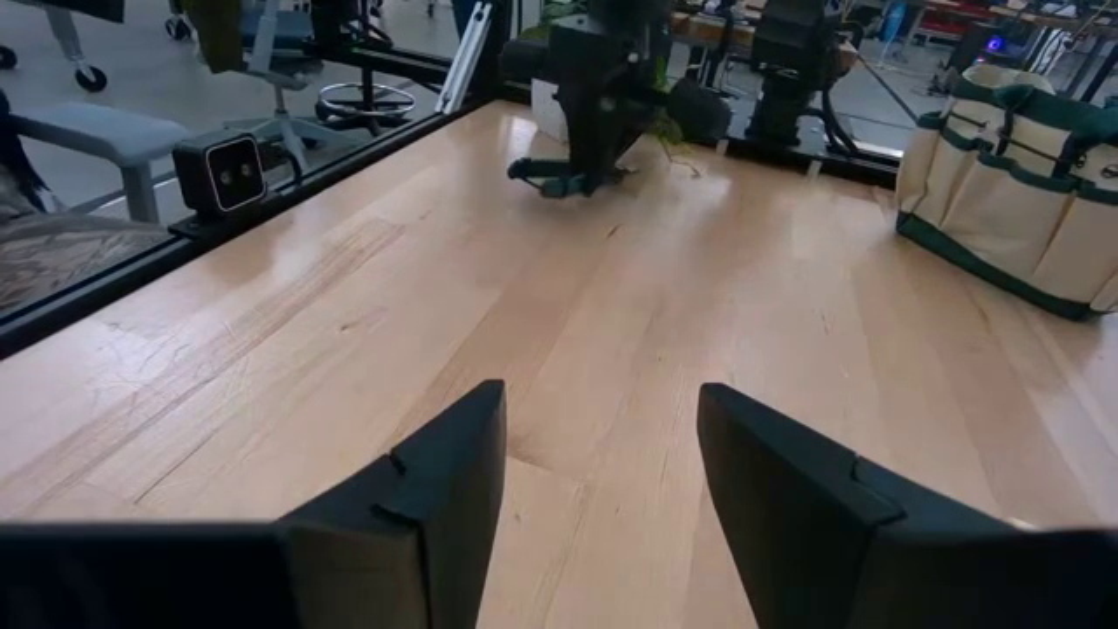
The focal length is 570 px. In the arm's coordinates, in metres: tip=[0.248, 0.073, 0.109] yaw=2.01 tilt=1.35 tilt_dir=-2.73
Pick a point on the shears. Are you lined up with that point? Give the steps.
Shears: at (552, 175)
Going straight down, the gripper lands: below the picture
Error right in the picture ≈ -0.006 m
Error up in the picture ≈ 0.391 m
Picture right, in the arm's axes = (cos(yaw), sin(yaw)) = (cos(2.01), sin(2.01)) = (-0.425, 0.905)
Picture up, in the arm's axes = (-sin(yaw), cos(yaw)) = (-0.905, -0.425)
Move = error right × picture right + error up × picture up = -0.006 × (-0.425, 0.905) + 0.391 × (-0.905, -0.425) = (-0.351, -0.172) m
Goal = tip + move = (0.248, 0.073) + (-0.351, -0.172) = (-0.103, -0.099) m
Length of the move = √((-0.351)² + (-0.172)²) = 0.391 m
Lined up (within 0.02 m)? 0.391 ≥ 0.02, so no
